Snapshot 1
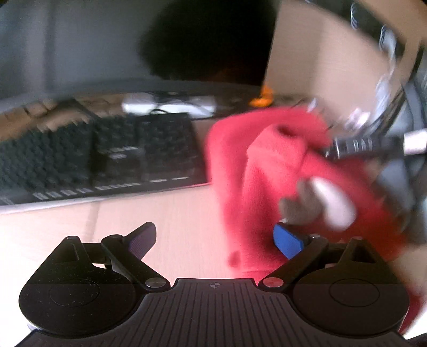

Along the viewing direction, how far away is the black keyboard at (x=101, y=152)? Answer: Around 8.3 in.
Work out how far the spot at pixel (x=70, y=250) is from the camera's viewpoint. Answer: About 2.7 in.
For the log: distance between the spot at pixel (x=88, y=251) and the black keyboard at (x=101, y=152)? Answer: Around 6.6 in, point to point.
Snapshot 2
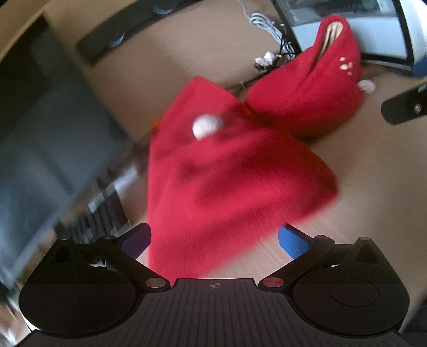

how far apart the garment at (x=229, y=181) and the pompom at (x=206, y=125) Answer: Best guess: 5.1 in.
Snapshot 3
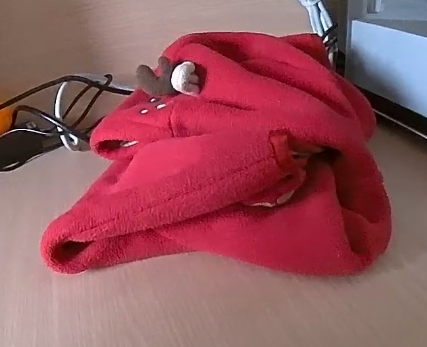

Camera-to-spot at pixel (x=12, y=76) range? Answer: The camera is 22.0 in from the spot at pixel (x=12, y=76).
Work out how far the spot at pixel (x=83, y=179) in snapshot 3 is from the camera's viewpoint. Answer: 17.9 in or so.
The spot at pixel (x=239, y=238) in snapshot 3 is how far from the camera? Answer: The camera is 11.3 in from the spot at pixel (x=239, y=238) in snapshot 3.
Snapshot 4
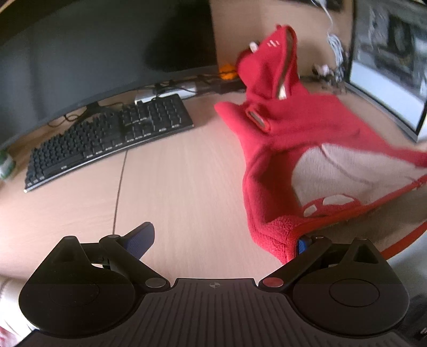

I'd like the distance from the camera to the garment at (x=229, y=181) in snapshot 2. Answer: Its depth is about 5.7 in.
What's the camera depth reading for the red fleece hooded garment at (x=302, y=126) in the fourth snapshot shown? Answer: Roughly 12.7 in.
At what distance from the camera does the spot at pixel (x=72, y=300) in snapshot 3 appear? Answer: About 11.3 in from the camera.
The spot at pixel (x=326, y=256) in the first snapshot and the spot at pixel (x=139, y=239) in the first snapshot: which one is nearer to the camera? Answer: Going with the spot at pixel (x=326, y=256) in the first snapshot.
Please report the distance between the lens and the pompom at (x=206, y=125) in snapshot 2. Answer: 9.9 in, roughly.
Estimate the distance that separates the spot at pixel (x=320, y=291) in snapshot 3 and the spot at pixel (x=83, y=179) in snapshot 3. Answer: Straight line: 10.6 in.
